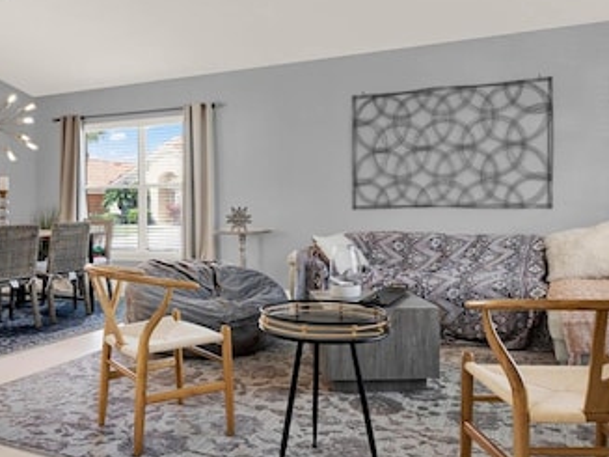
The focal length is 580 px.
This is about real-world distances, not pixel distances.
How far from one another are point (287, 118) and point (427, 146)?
4.52 ft

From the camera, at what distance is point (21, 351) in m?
3.83

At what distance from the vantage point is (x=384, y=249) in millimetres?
4933

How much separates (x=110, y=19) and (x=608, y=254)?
14.5ft

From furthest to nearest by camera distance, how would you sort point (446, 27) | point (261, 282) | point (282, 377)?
1. point (446, 27)
2. point (261, 282)
3. point (282, 377)

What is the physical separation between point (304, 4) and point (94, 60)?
8.23 feet

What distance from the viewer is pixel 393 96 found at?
17.4 feet

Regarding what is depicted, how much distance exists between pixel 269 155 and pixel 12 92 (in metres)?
3.33

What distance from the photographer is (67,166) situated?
22.0ft

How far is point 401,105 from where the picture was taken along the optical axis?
5.28 meters

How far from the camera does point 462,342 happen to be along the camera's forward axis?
426cm

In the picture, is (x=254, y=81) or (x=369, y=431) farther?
(x=254, y=81)

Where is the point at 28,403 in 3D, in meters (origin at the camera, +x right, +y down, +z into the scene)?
(-1.37, 0.87, 2.80)

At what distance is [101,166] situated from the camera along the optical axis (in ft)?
22.3

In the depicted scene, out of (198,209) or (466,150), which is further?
(198,209)

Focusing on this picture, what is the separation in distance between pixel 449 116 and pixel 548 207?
3.58ft

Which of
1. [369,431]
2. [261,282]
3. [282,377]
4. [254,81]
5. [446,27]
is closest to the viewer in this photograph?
[369,431]

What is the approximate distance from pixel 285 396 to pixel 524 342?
75.4 inches

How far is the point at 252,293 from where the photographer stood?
399 cm

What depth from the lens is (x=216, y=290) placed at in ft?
12.8

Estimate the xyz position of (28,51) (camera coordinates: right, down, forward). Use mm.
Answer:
(-2854, -1833, 5796)

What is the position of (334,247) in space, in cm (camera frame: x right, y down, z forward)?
(22, 14, 463)

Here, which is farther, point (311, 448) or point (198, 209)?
point (198, 209)
